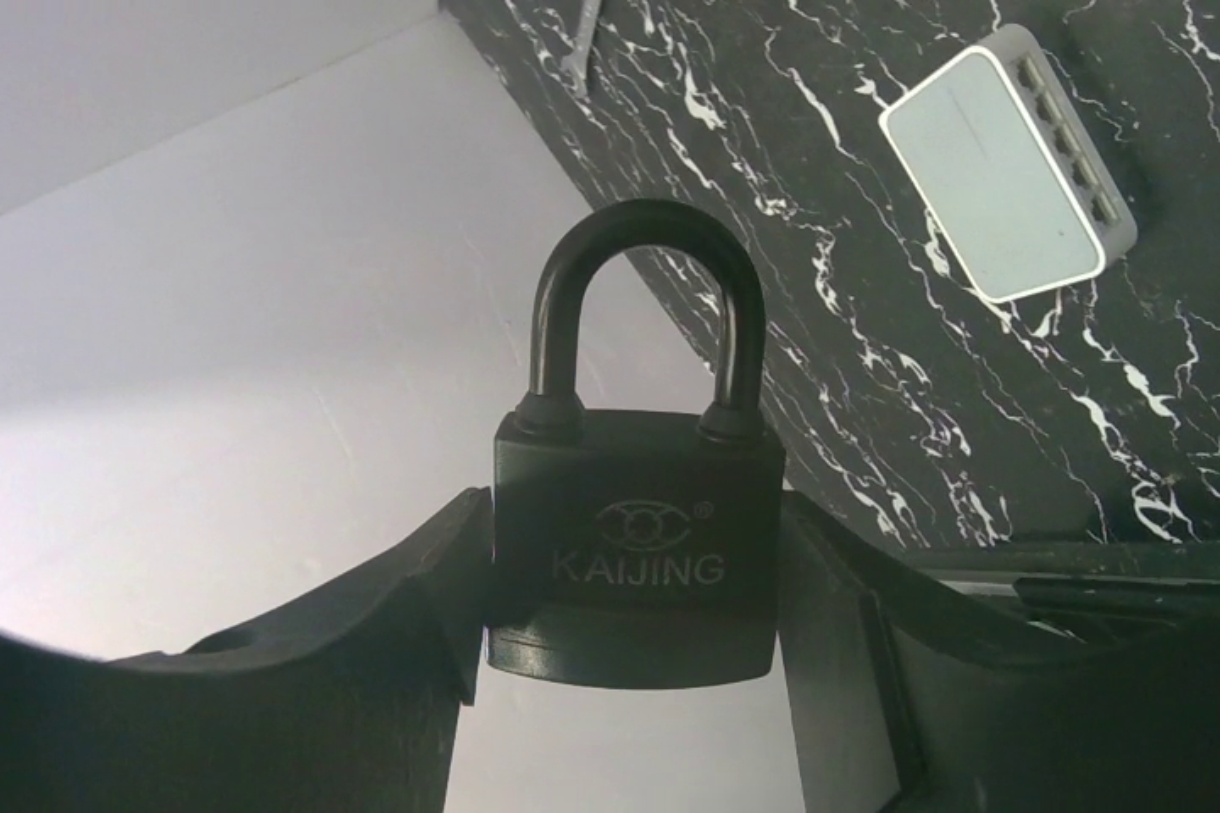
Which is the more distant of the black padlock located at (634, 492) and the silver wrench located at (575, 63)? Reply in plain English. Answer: Of the black padlock located at (634, 492) and the silver wrench located at (575, 63), the one with the larger depth is the silver wrench.
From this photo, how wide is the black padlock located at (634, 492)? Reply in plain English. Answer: The real-world width of the black padlock located at (634, 492) is close to 5.0 cm.
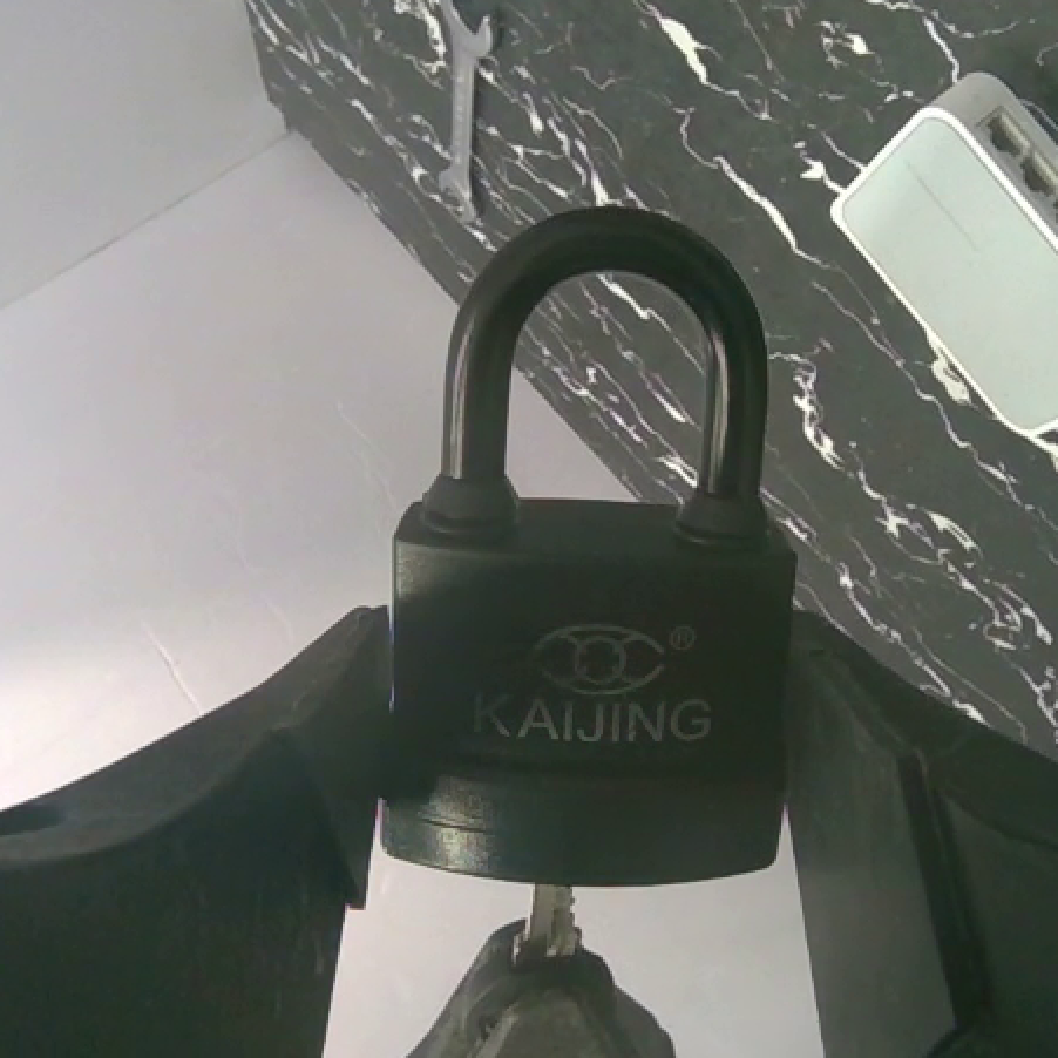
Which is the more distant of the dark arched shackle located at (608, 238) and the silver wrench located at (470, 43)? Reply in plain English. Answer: Of the dark arched shackle located at (608, 238) and the silver wrench located at (470, 43), the one with the larger depth is the silver wrench.
